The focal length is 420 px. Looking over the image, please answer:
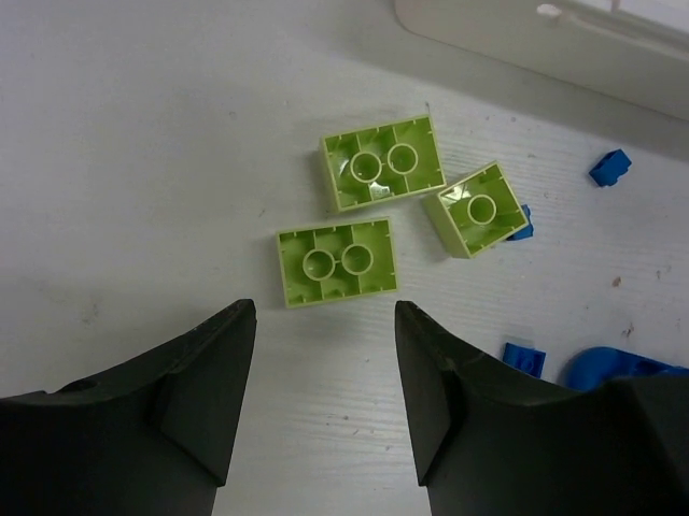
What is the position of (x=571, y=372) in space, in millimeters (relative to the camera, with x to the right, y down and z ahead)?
(112, 54, 208)

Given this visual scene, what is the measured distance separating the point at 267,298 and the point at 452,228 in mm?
87

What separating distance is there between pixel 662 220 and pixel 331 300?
180 mm

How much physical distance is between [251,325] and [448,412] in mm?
85

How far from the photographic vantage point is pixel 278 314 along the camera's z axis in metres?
0.190

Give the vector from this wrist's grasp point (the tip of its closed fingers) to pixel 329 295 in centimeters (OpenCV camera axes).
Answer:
(-0.1, -0.3, 2.4)

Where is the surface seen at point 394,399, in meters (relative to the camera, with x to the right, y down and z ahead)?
(0.023, 0.064, 0.199)

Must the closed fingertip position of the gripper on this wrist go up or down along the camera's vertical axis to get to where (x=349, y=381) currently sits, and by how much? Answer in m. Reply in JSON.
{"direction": "down", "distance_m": 0.038}

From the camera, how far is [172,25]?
0.181 m

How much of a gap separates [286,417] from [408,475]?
2.59 inches

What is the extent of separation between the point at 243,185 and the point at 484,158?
114mm

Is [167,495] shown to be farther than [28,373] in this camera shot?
No

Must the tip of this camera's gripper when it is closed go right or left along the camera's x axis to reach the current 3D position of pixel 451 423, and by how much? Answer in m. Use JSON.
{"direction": "right", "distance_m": 0.026}

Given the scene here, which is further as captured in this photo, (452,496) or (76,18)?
(76,18)

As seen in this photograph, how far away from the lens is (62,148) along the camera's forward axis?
0.579ft

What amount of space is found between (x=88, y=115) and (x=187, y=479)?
16.2cm

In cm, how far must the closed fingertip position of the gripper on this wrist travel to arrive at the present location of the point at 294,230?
3.7

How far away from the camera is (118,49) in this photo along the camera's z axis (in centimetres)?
17.9

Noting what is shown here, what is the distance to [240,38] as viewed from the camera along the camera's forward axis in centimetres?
18.5

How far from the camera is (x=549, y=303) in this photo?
0.209 meters

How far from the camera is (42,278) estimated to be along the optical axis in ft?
0.579

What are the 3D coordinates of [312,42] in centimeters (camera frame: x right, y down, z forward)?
(-1.6, -10.1, 19.0)

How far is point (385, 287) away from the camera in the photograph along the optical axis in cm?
17.5

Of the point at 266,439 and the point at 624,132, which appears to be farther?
the point at 624,132

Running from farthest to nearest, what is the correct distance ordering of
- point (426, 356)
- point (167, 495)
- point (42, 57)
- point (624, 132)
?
point (624, 132)
point (42, 57)
point (426, 356)
point (167, 495)

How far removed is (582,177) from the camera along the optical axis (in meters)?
0.209

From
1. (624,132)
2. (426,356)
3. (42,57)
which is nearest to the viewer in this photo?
(426,356)
